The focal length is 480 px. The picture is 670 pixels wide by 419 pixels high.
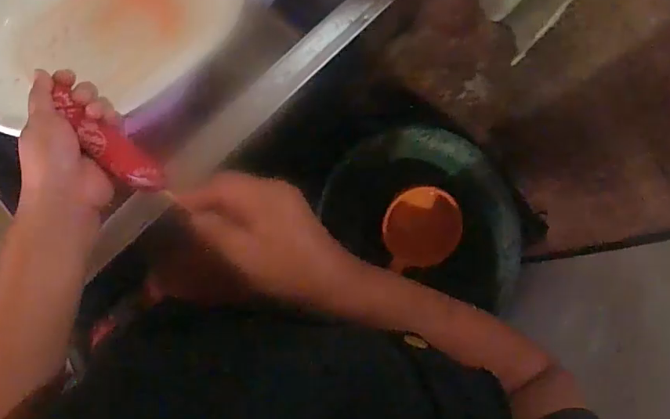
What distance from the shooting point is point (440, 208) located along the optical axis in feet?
3.35

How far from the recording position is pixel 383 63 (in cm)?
89.8

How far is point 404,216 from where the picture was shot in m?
1.02

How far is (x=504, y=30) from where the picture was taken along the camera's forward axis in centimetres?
72.7

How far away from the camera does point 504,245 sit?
0.96 m

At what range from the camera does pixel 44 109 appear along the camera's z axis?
29.4 cm

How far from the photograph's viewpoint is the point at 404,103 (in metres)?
0.95

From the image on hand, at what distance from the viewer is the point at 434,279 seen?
106.0 centimetres
